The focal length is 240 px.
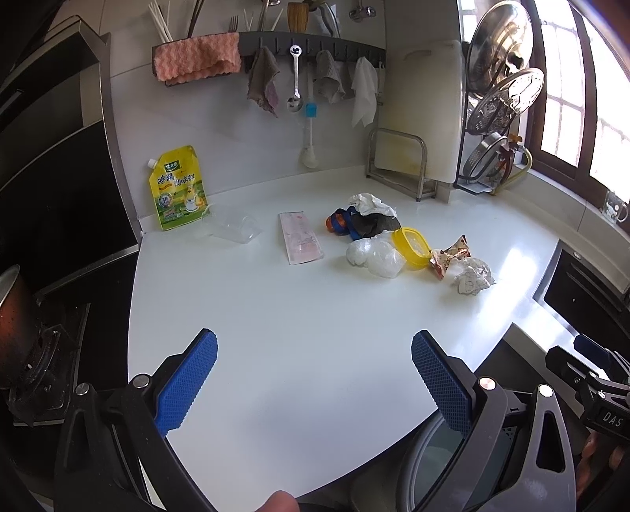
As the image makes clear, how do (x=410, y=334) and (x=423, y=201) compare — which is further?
(x=423, y=201)

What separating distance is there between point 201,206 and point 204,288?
269 millimetres

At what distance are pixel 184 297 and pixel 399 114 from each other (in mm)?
658

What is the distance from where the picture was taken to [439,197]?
0.59 m

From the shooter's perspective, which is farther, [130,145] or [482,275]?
[130,145]

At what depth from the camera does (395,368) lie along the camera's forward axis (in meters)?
0.23

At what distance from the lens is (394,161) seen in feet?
1.98

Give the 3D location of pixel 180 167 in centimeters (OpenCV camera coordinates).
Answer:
(-30.6, -21.8, 45.8)

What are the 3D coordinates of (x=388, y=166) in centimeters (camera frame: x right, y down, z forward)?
(21.1, -28.1, 63.7)

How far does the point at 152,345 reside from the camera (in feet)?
0.80

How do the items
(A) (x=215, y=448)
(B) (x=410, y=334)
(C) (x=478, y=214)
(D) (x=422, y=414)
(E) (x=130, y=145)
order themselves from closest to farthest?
(A) (x=215, y=448), (D) (x=422, y=414), (B) (x=410, y=334), (E) (x=130, y=145), (C) (x=478, y=214)

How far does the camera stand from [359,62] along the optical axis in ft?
1.47

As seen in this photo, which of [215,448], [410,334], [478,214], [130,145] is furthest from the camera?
[478,214]

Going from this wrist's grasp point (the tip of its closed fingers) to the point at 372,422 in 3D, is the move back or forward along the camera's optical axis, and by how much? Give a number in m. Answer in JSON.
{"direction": "forward", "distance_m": 0.052}

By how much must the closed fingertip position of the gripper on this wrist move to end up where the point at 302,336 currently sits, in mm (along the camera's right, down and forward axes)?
(-14, 49, 136)

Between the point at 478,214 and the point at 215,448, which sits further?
the point at 478,214

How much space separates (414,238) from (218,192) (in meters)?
0.46

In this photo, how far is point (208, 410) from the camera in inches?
7.45

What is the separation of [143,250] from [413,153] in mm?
676

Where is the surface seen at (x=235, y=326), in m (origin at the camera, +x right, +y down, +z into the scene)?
(-0.098, 0.077, 0.277)

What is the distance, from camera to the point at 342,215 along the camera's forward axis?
1.443ft

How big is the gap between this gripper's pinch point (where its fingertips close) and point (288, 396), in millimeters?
124

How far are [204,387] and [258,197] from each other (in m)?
0.49

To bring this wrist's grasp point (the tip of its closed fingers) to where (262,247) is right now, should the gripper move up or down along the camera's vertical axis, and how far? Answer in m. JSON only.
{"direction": "up", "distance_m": 0.062}

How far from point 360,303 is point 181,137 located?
504 millimetres

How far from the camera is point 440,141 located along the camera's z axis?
461 mm

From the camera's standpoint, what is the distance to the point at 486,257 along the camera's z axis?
380 mm
